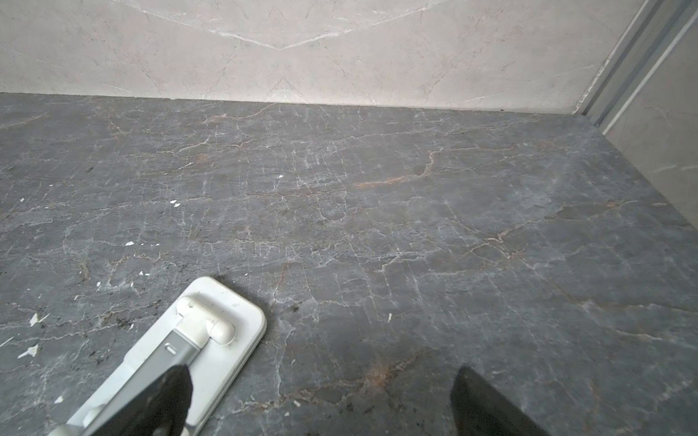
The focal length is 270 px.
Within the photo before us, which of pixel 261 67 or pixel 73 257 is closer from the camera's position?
pixel 73 257

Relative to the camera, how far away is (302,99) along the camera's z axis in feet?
1.419

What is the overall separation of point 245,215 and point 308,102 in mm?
255

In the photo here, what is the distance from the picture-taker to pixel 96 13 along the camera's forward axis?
361 millimetres

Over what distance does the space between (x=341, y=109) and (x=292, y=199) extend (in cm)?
18.0

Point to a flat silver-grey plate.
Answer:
(162, 363)

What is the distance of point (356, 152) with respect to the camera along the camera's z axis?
12.69 inches

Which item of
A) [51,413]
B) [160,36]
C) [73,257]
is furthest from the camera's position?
[160,36]

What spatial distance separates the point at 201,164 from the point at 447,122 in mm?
313

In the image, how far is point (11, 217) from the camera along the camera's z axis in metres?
0.234

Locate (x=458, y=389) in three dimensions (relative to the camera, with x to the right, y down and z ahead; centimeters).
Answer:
(3.5, 5.2, 9.1)

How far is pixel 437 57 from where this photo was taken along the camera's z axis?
39.0 cm

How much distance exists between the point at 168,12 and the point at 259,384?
0.463 m

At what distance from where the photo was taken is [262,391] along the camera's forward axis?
0.158 m

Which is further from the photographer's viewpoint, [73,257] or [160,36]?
[160,36]

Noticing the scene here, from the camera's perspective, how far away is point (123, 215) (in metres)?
0.243

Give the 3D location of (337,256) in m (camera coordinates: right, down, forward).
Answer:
(-0.011, 0.030, 0.226)

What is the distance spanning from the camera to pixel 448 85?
413 millimetres
